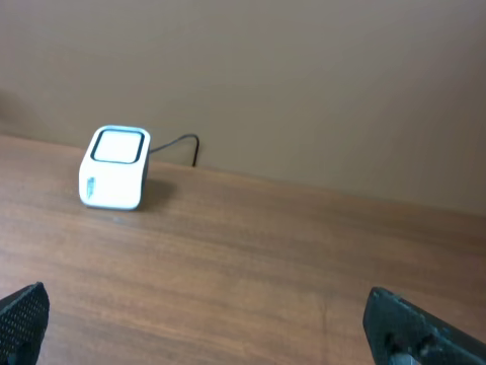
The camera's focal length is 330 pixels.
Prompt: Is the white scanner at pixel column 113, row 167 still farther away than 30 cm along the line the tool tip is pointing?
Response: Yes

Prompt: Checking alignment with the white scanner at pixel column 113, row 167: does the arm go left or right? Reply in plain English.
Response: Relative to the gripper, the white scanner at pixel column 113, row 167 is on the left.

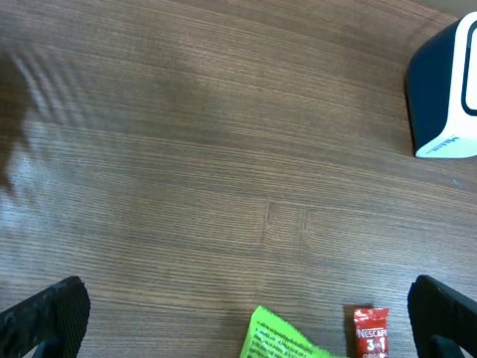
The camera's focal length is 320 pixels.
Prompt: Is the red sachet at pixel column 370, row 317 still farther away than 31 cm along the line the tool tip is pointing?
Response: No

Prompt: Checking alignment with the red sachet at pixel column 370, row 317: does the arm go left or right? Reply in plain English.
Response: Relative to the gripper, the red sachet at pixel column 370, row 317 is on the right.

